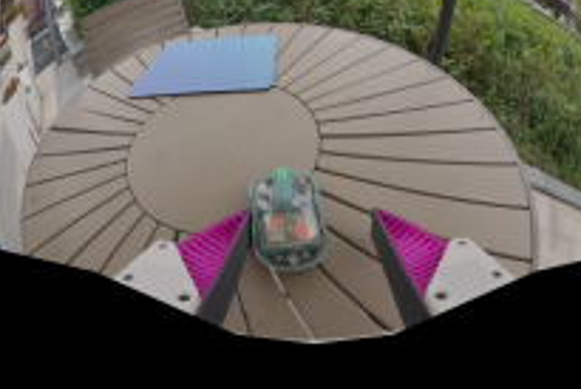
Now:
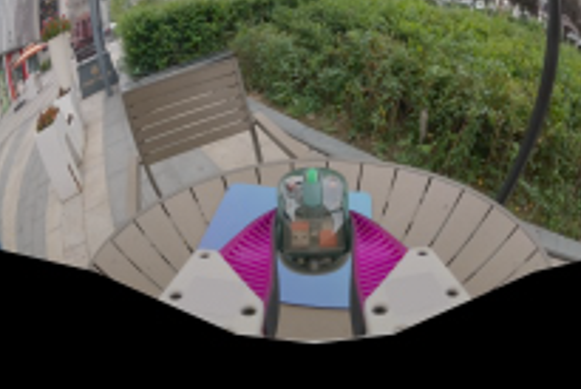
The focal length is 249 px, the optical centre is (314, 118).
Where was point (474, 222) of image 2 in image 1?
[370, 52]
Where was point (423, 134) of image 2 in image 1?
hidden
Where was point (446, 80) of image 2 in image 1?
[372, 6]
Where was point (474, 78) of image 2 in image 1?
[399, 2]
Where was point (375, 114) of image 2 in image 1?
hidden
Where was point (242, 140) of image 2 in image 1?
hidden
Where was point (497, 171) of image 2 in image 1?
hidden
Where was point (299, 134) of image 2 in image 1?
hidden
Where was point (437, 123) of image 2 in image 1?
hidden
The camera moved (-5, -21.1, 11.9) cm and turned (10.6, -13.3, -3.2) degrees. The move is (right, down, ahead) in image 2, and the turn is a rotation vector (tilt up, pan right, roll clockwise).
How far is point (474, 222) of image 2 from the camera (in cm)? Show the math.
Same point in image 1: (370, 52)
Lens distortion: too large to triangulate
Depth by eye ≈ 32.5 cm
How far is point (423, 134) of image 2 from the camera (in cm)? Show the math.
Same point in image 1: hidden, so can't triangulate
Depth by eye ≈ 153.1 cm
